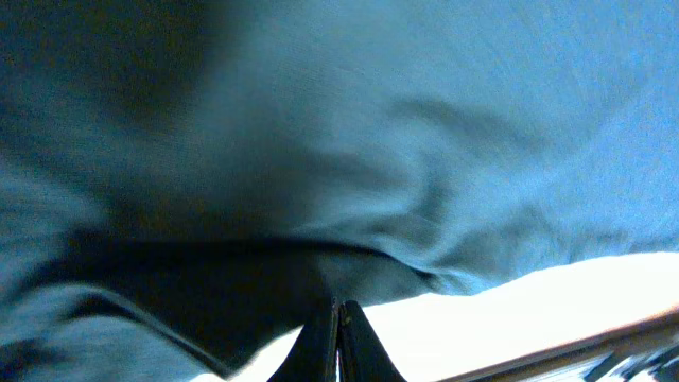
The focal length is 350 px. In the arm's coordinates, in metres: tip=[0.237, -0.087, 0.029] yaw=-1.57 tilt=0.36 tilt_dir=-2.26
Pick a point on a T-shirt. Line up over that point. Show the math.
T-shirt: pixel (272, 154)
Going straight down, the gripper lands at: (310, 228)
Gap right in the image ≈ -0.010 m
Gap up in the image ≈ 0.030 m
Image right, in the arm's axes = (cos(yaw), sin(yaw)) = (cos(-1.57), sin(-1.57)) = (0.001, -1.000)
Image up, in the arm's axes = (-sin(yaw), cos(yaw)) = (1.000, 0.001)
Move = gap right · image right + gap up · image up = -0.010 · (0.001, -1.000) + 0.030 · (1.000, 0.001) = (0.030, 0.010) m
Target = tip + move = (0.237, -0.087) + (0.030, 0.010) = (0.267, -0.077) m
Distance to move = √(0.030² + 0.010²) = 0.032 m
Already lined up (within 0.02 m)? 0.032 ≥ 0.02, so no
